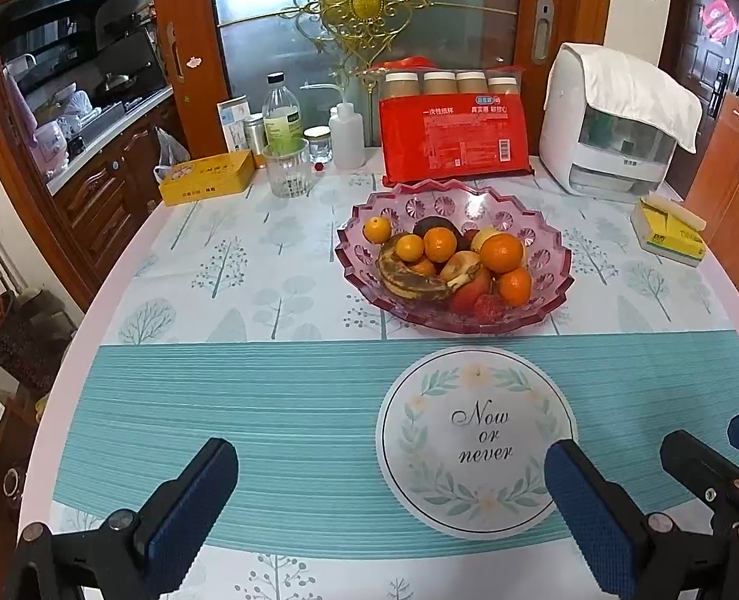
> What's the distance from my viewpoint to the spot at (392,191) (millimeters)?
492 mm
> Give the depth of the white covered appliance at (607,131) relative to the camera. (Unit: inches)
19.7 in
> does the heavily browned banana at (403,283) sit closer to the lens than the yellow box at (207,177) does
Yes
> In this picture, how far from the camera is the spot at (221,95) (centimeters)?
66.5 cm
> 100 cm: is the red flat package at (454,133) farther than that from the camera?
No
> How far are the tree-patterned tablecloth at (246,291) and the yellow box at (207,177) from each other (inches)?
12.2 in
